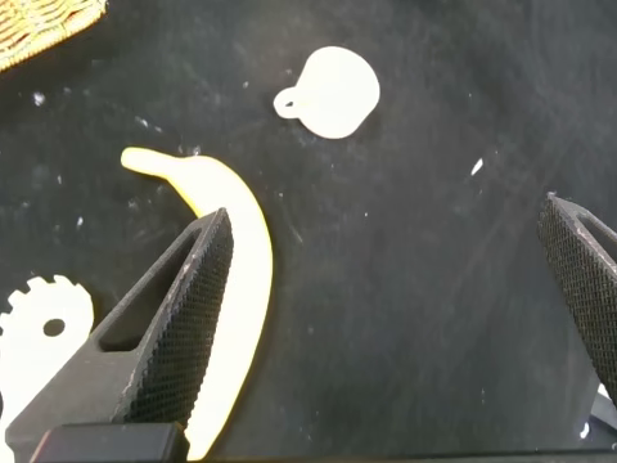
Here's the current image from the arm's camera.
Operator: How much distance separates the camera from the small cup at x=332, y=98 (meters)? Leave out the unit.
Robot: 0.281
Operator: gripper aperture needed for the small cup at x=332, y=98 (meters)? Leave out the unit.
Robot: 0.053
